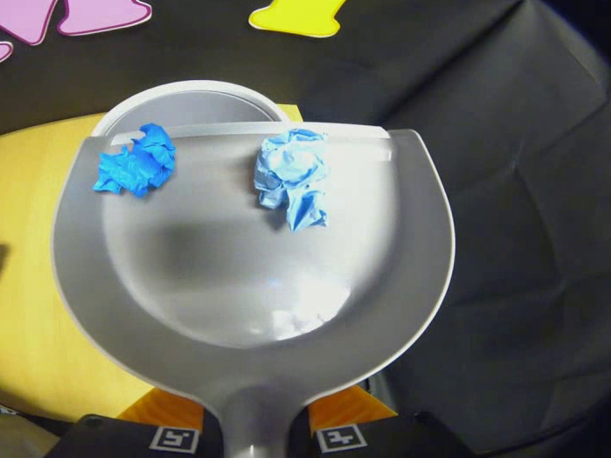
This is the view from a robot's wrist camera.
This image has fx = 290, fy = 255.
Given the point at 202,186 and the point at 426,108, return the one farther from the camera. point at 426,108
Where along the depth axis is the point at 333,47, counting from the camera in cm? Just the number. 39.7
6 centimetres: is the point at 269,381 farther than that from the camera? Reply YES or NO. YES.
